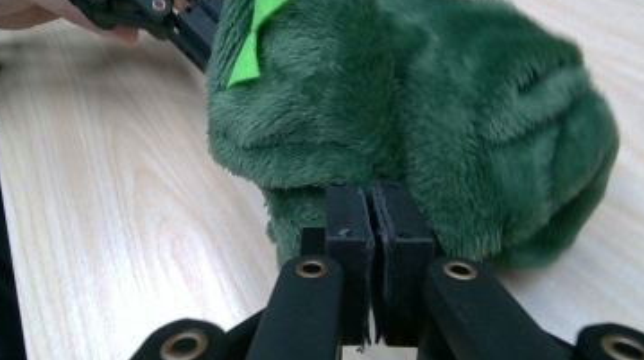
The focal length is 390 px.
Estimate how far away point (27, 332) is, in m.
0.16
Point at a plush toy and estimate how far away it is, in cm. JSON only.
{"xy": [359, 119], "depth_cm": 11.3}
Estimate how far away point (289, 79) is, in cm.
11.2
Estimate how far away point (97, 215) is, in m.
0.19
